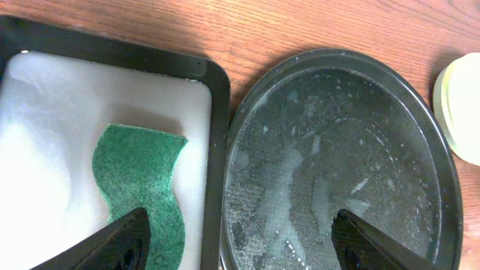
How far do the fingertips need to slide left or right to match up with the green sponge? Round it.

8 centimetres to the left

What's the z-distance of the green sponge from the camera? Round it.

~19 centimetres

